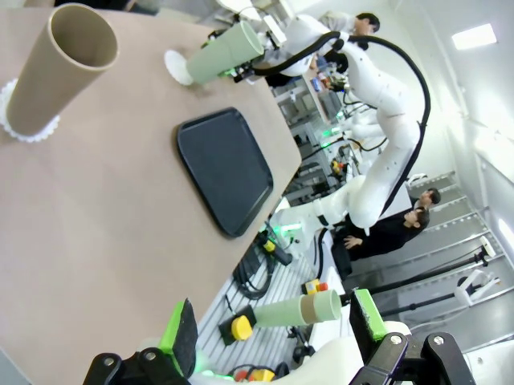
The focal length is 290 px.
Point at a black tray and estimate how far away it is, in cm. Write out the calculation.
Location: (223, 170)
Edges: (202, 117), (253, 220)
Span in pixels = √((253 - 202)² + (220 - 117)²) = 115 px
Real span ≈ 26.6 cm
Distance = focal length · real span / span in pixels = 290 · 26.6 / 115 = 67.1 cm
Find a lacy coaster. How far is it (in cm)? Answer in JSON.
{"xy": [30, 138], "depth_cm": 28.3}
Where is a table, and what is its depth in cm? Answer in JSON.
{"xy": [104, 241], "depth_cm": 34.9}
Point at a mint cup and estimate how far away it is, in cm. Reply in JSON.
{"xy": [225, 53], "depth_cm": 57.3}
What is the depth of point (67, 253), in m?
0.296
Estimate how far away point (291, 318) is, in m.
0.755
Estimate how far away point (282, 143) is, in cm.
106.3
